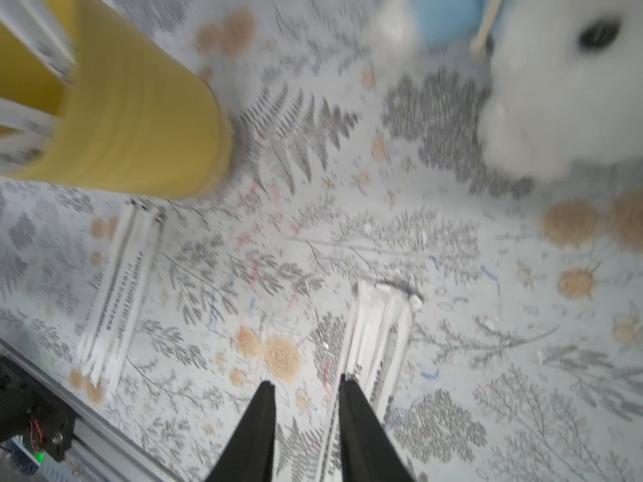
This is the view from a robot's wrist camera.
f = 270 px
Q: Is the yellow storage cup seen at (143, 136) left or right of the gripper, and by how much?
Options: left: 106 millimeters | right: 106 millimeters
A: left: 106 millimeters
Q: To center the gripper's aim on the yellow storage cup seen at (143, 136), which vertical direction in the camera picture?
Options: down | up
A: up
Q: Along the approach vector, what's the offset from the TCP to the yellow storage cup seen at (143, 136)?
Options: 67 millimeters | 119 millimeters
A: 119 millimeters
